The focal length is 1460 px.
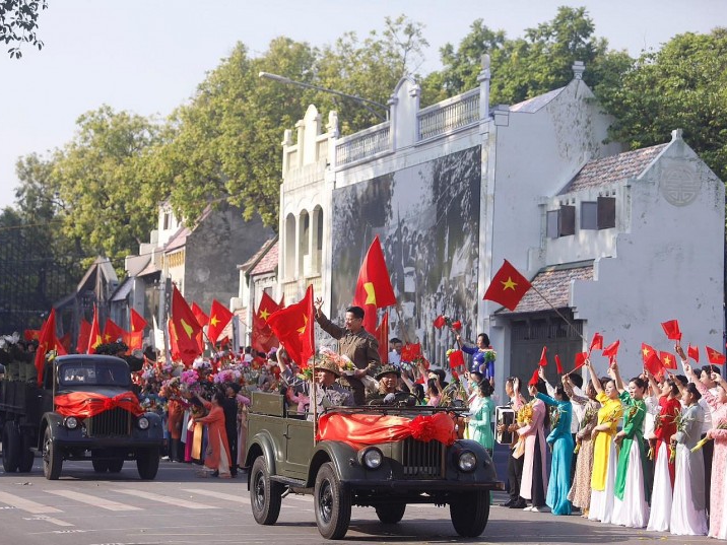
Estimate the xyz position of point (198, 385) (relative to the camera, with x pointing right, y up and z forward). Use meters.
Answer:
(-3.01, -2.05, 26.67)

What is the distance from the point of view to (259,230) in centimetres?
7007

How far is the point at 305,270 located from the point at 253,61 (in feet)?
40.7

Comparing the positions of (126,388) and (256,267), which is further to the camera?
(256,267)

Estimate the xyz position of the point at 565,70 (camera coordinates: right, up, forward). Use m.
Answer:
(7.80, 7.82, 56.82)

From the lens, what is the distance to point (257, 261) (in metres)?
62.4

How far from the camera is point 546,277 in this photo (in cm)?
3578

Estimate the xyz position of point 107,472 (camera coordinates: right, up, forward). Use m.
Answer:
(-4.58, -3.57, 26.10)

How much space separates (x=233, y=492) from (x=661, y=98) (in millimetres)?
23738

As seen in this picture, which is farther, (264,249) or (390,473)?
(264,249)

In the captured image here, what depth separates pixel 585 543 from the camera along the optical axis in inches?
581

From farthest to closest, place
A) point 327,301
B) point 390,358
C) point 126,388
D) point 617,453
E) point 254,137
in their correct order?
point 254,137 > point 327,301 > point 390,358 > point 126,388 > point 617,453

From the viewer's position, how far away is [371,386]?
15.4 meters

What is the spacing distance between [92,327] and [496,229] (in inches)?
428

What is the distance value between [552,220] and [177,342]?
9.79 meters

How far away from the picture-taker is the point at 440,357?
3915 cm

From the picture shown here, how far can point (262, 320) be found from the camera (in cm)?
3322

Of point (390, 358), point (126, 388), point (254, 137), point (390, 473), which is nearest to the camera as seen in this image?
point (390, 473)

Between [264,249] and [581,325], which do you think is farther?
[264,249]

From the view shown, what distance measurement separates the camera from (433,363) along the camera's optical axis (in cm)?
3959

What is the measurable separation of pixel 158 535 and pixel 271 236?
54.8 metres

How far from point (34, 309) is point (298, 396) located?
58652 millimetres

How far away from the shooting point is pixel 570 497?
1889 cm
